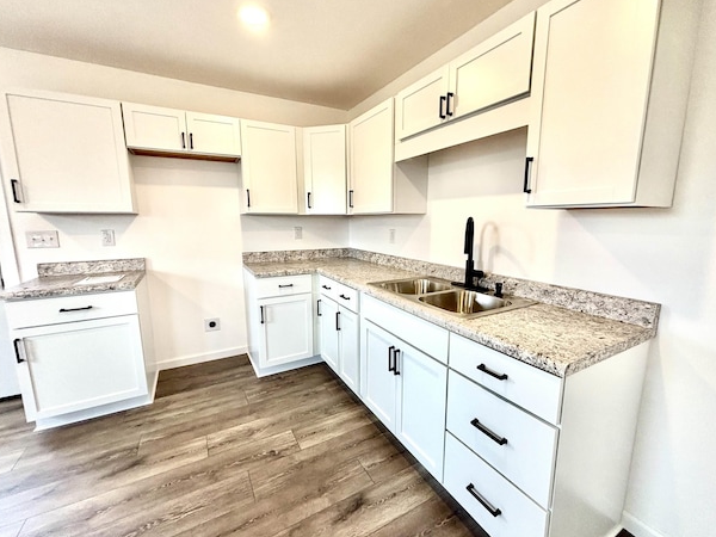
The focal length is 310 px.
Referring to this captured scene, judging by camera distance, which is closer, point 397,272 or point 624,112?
point 624,112

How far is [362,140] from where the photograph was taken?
2.44m

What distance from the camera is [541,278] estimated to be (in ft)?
5.10

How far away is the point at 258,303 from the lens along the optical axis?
8.09 feet

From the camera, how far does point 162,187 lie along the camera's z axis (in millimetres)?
2593

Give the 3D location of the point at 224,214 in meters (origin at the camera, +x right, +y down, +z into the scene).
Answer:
(-1.18, -0.48, 2.82)

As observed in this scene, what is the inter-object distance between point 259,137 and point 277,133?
0.16 metres

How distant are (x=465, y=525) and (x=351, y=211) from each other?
2.14 m

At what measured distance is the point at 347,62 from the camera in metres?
2.25

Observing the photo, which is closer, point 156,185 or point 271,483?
point 271,483

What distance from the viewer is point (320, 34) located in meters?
1.89

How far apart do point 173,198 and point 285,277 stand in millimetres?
1156

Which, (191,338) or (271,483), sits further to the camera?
(191,338)

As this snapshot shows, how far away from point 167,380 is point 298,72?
2666 millimetres

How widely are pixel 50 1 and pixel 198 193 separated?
1.32m

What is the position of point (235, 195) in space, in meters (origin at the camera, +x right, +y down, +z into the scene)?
(-1.09, -0.66, 2.84)

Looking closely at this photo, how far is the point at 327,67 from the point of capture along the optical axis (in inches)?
91.3

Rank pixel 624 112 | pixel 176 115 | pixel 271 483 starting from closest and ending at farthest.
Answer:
1. pixel 624 112
2. pixel 271 483
3. pixel 176 115

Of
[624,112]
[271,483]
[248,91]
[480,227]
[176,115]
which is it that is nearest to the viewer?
[624,112]

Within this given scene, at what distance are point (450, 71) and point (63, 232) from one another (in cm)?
281

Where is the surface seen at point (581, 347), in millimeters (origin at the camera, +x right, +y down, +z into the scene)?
(714, 252, 984)

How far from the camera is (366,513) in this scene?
141cm

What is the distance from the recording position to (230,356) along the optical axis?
3033 mm
